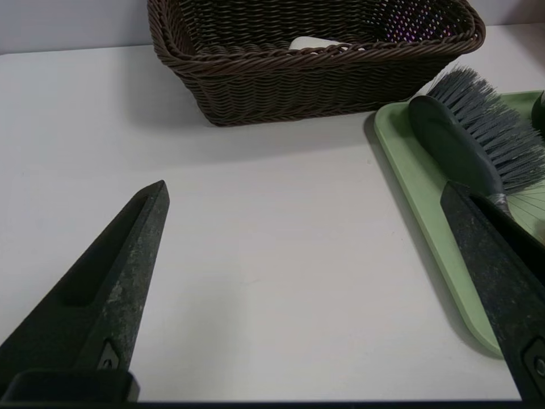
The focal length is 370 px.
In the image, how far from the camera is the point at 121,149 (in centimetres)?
35.7

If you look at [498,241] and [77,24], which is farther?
[77,24]

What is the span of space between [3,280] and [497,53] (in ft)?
1.983

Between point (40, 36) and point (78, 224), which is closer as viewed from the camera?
point (78, 224)

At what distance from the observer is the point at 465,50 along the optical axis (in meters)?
0.317

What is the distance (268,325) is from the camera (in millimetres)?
264

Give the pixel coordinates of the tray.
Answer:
[434,204]

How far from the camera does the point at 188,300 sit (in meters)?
0.273

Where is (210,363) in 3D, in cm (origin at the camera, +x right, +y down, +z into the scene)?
(-4.2, 10.8, 24.8)

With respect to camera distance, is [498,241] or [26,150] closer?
[498,241]

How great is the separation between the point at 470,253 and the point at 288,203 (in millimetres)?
229

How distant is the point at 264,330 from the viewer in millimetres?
262

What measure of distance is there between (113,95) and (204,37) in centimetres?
12.7

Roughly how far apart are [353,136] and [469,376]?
0.235m

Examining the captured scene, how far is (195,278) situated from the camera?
283 millimetres

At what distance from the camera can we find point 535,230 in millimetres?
317

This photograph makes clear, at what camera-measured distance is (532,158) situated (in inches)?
12.48

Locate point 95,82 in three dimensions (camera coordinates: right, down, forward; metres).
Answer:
(-0.203, -0.140, 0.416)
